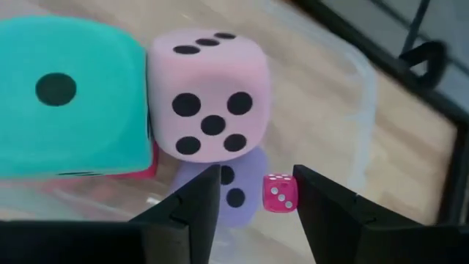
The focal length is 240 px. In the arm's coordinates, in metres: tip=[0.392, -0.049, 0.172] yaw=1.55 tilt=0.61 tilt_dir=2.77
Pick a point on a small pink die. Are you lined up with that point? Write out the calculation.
Small pink die: pixel (278, 192)
Where the gripper would land if lowered straight down: (257, 173)
Error right in the image ≈ 0.005 m
Error up in the image ≈ -0.008 m
Image right, in the arm's axes = (cos(yaw), sin(yaw)) = (cos(1.55), sin(1.55)) = (0.021, 1.000)
Image up, in the arm's axes = (-sin(yaw), cos(yaw)) = (-1.000, 0.021)
Move = error right · image right + error up · image up = 0.005 · (0.021, 1.000) + (-0.008) · (-1.000, 0.021) = (0.008, 0.005) m
Target = tip + move = (0.392, -0.049) + (0.008, 0.005) = (0.400, -0.044) m
Distance to move = √(0.008² + 0.005²) = 0.009 m
Lined up (within 0.02 m)? 0.009 < 0.02, so yes
